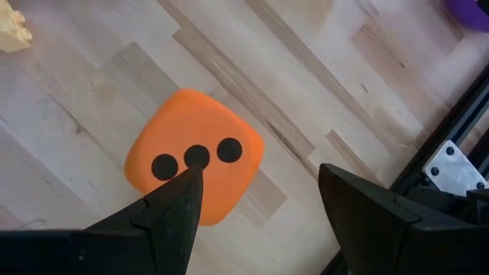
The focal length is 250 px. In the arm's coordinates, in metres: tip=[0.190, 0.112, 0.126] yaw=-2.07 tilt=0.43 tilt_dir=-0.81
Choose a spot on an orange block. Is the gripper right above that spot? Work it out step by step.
Orange block: pixel (195, 134)
Where the gripper would land: (246, 167)
Gap right in the picture ~ -0.034 m
Gap up in the picture ~ 0.023 m
Picture right, in the arm's axes = (cos(yaw), sin(yaw)) = (cos(-2.07), sin(-2.07)) = (-0.479, -0.878)
Picture up, in the arm's axes = (-sin(yaw), cos(yaw)) = (0.878, -0.479)
Move = gap right * picture right + gap up * picture up = -0.034 * (-0.479, -0.878) + 0.023 * (0.878, -0.479) = (0.036, 0.019) m
New position = tip + move = (0.190, 0.112) + (0.036, 0.019) = (0.226, 0.131) m
Length of the move = sqrt(0.036**2 + 0.019**2) = 0.041 m
Lined up (within 0.02 m)? 0.041 >= 0.02, so no
